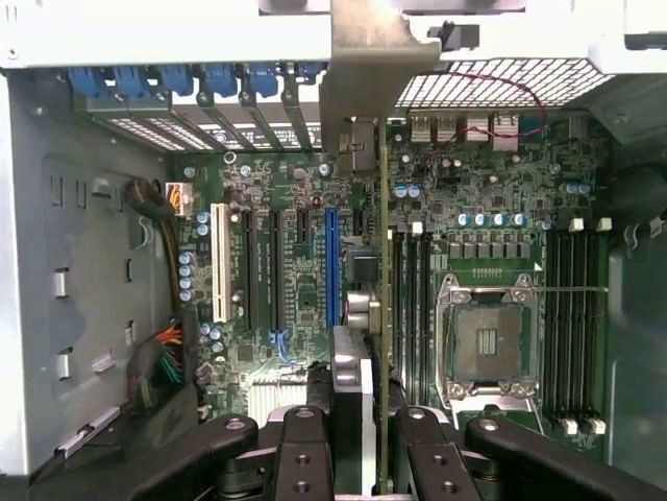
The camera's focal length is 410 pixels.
pixel (467, 471) camera range	7.9 centimeters
pixel (152, 173) camera range	28.5 centimeters
pixel (648, 474) camera range	27.0 centimeters
pixel (398, 395) camera range	12.3 centimeters
pixel (189, 180) camera range	30.6 centimeters
pixel (335, 191) camera range	30.5 centimeters
distance from camera to pixel (511, 400)	30.2 centimeters
